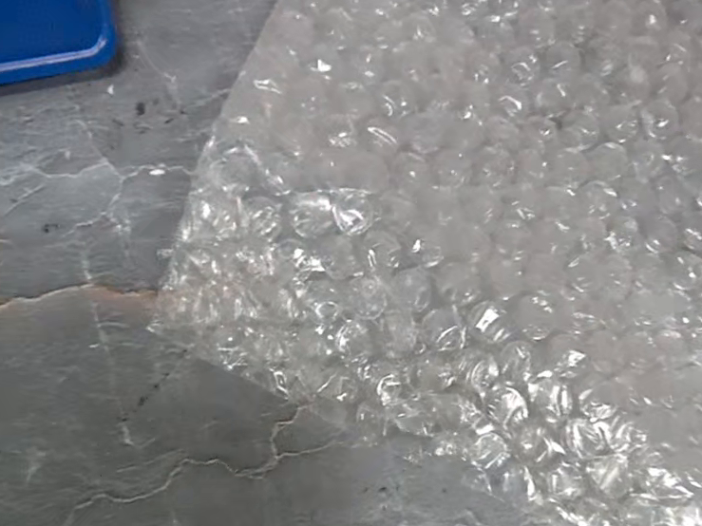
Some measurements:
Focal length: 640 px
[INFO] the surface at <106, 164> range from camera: 161mm
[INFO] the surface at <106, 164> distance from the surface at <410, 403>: 91mm
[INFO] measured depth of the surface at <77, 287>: 153mm
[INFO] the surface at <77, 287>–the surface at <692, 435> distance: 155mm
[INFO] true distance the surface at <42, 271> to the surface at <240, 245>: 46mm
